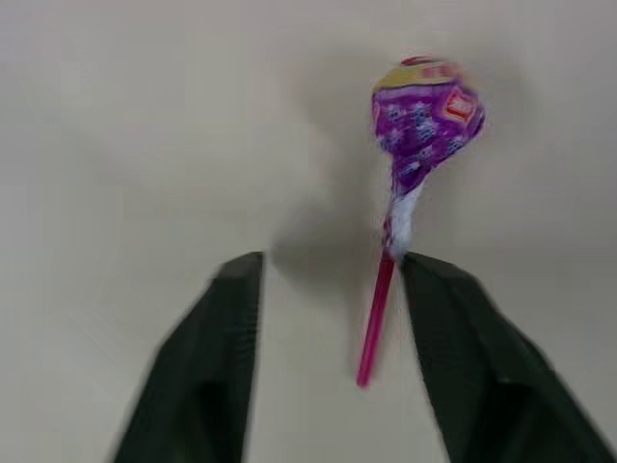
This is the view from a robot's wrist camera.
What's the distance to the spot at pixel (278, 255) from the camera position? Roughly is fine.
Answer: Approximately 11 cm.
Has the spot at pixel (293, 285) got more than 20 cm of space between it and the camera?
Answer: Nope.
Figure out whether the spot at pixel (480, 316) or the spot at pixel (258, 229) is nearer the camera.
Answer: The spot at pixel (480, 316).
Please tell me the depth of the spot at pixel (365, 366) as seen from the camera. Roughly is fine.
Answer: Approximately 11 cm.
distance camera the spot at pixel (525, 69)
Roughly is fine.
Answer: Approximately 9 cm.
Length of the straight line joining the spot at pixel (525, 69) and the spot at pixel (308, 212)? Roughly is fine.
Answer: Approximately 7 cm.
What's the z-distance of the spot at pixel (308, 212) from the camera? Roughly is fine.
Answer: Approximately 10 cm.
Next, the distance between the spot at pixel (365, 366) and the spot at pixel (480, 316). Roughly is fine.
Answer: Approximately 5 cm.
